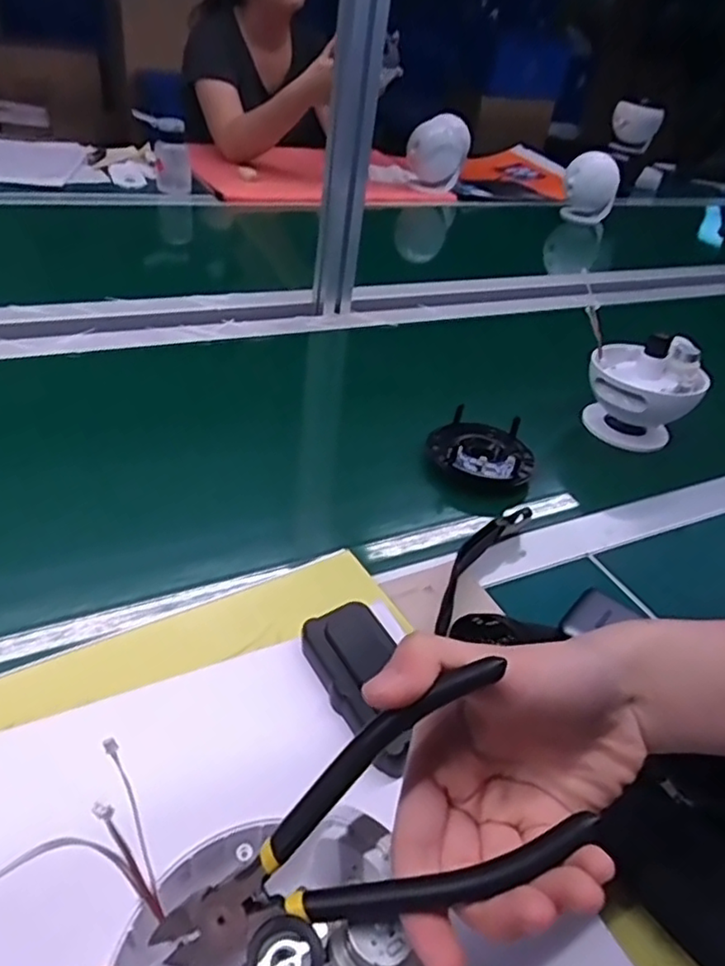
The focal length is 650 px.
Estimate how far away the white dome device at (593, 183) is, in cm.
139.7
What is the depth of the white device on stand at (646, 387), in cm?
69.0
